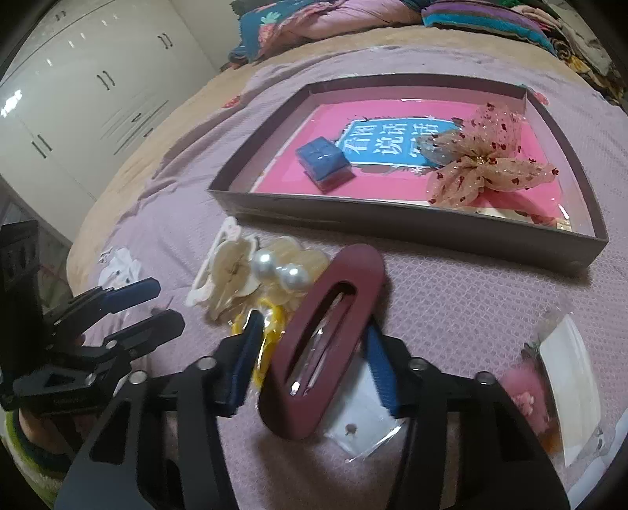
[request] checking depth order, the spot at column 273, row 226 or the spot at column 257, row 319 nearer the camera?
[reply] The spot at column 257, row 319 is closer.
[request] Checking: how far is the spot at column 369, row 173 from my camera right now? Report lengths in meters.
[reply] Maybe 0.186 m.
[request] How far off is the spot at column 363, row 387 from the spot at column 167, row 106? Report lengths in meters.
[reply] The distance is about 2.604 m.
